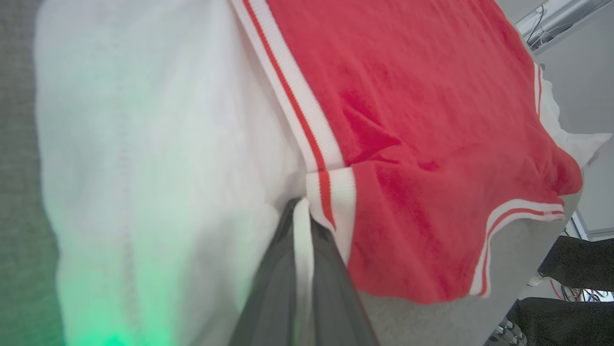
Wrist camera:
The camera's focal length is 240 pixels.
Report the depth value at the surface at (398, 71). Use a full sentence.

Measured from the camera, the surface at (398, 71) is 5.9 in away.

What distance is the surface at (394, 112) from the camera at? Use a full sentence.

The photo places the surface at (394, 112) at a depth of 5.4 in.

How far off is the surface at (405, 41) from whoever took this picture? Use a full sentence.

From the lens, the surface at (405, 41) is about 6.4 in away.

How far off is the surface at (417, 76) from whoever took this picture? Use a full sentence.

The distance from the camera to the surface at (417, 76) is 6.2 in.

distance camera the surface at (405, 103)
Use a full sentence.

Along the camera's viewing axis, the surface at (405, 103) is 5.7 in out.

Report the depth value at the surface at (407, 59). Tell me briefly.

The surface at (407, 59) is at a depth of 6.2 in.

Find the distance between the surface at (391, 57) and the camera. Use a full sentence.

In camera coordinates, the surface at (391, 57) has a depth of 5.9 in.

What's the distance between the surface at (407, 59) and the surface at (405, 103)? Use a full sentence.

The distance separating the surface at (407, 59) and the surface at (405, 103) is roughly 1.5 in.

